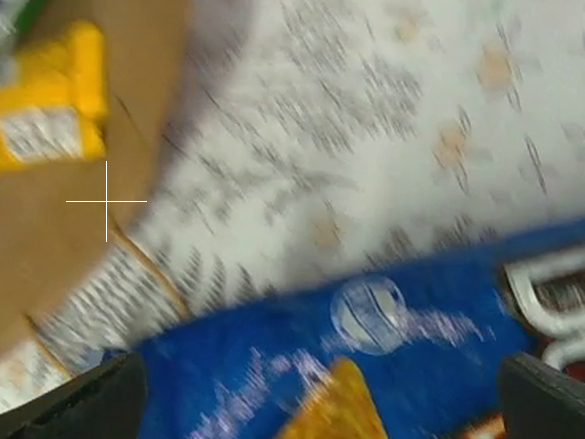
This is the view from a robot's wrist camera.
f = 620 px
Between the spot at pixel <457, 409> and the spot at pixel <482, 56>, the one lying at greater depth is the spot at pixel <482, 56>.
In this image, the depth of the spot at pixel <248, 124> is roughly 11.4 in.
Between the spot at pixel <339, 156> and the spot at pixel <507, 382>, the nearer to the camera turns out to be the spot at pixel <507, 382>.
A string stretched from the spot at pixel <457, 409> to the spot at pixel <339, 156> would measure 4.7 in.
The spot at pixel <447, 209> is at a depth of 9.8 in.
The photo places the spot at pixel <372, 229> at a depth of 10.2 in.
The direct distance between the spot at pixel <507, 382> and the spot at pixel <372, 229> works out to 4.9 in.
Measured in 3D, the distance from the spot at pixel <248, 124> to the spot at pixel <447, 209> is 3.9 in.
